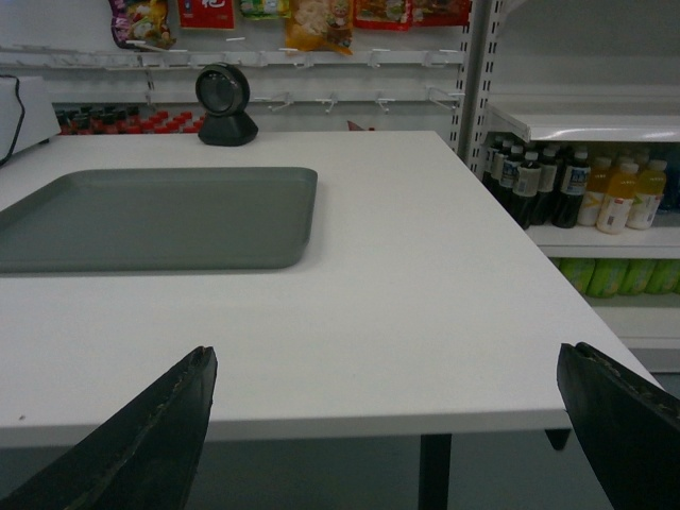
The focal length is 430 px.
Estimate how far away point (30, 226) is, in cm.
48.0
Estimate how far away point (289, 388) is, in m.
0.270
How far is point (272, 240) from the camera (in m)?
0.451
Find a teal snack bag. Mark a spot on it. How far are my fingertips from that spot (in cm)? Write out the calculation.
Where the fingertips would meet: at (385, 358), depth ≈ 10.1 cm
Teal snack bag: at (610, 270), depth ≈ 128.8 cm
Ahead = object depth − fingertip depth = 128.8 − 10.1 = 118.7 cm
Right of the fingertips ≈ 79.4 cm
Down from the fingertips ≈ 0.2 cm
Total distance = √(ahead² + right² + down²) = √(118.7² + 79.4² + 0.2²) = 142.8 cm
